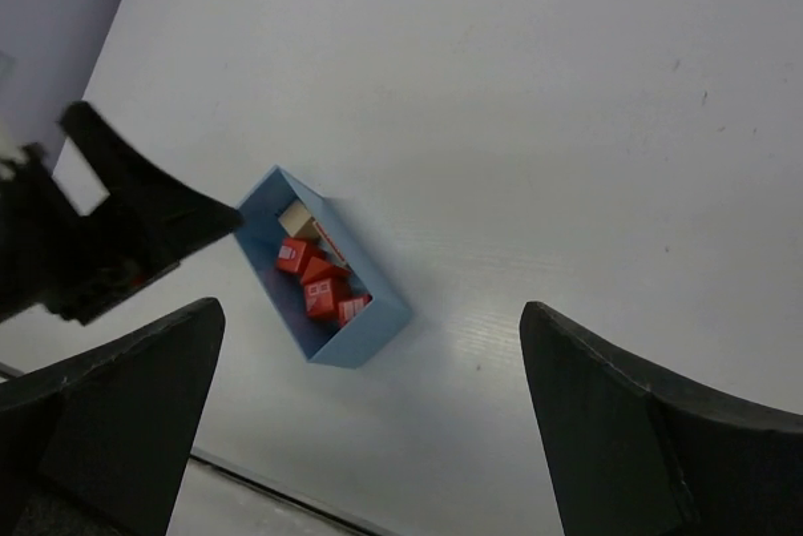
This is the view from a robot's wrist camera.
remaining end effector advance to the red cube located at column 322, row 295: 17.4 cm
side shift to align with the tan cube located at column 295, row 218: Left 8.4 cm
the red cube located at column 322, row 295 left/right from fingers: Left 5.3 cm
fingers to the tan cube located at column 295, row 218 forward along the tool axis: 25.2 cm
